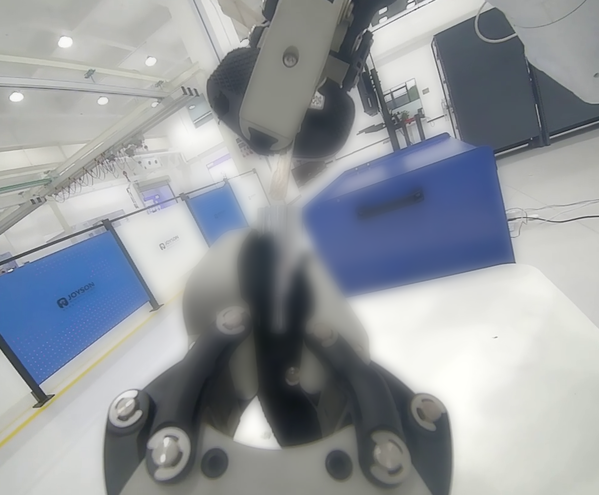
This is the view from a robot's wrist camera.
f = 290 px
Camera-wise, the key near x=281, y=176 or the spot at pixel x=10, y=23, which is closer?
The key near x=281, y=176
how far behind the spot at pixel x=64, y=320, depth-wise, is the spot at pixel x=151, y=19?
5.9 feet
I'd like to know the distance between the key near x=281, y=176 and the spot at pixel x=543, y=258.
6.5 feet
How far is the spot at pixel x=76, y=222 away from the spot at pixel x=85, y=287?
9.7 feet
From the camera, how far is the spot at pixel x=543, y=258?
5.2 feet
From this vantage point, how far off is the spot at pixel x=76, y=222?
16.2 feet
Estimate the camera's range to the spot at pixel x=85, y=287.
9.1 feet
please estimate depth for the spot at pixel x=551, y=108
10.9 feet
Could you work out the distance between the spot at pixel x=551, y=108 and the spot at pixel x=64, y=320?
18.4 feet
